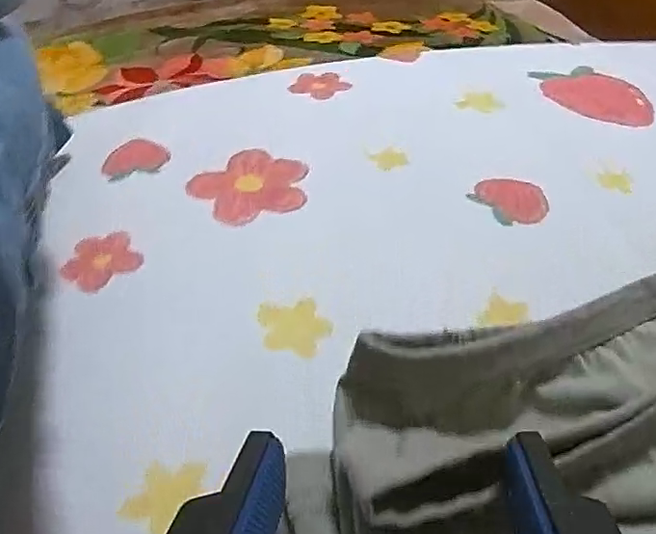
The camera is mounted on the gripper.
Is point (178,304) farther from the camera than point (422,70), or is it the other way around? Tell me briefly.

Point (422,70), it's more distant.

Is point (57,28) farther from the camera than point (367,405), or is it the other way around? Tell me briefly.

Point (57,28), it's more distant.

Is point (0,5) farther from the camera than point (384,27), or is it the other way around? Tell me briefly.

Point (384,27), it's more distant.

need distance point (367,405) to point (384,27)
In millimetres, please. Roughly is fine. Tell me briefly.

Around 1176 mm.

